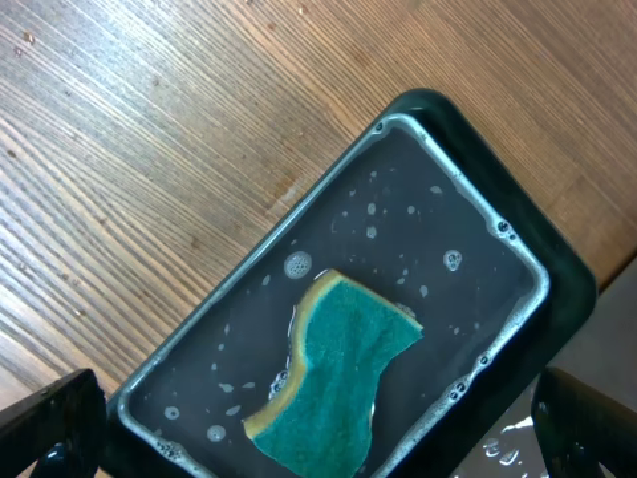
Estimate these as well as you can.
- How far in front of the end effector tip, along its axis, is the sponge at (345, 365)? [inches] Format: JSON
- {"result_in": 4.9}
- State the lateral offset of the sponge at (345, 365) with respect to the gripper tips. [inches] Format: JSON Use signs: + is right.
- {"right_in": 0.6}
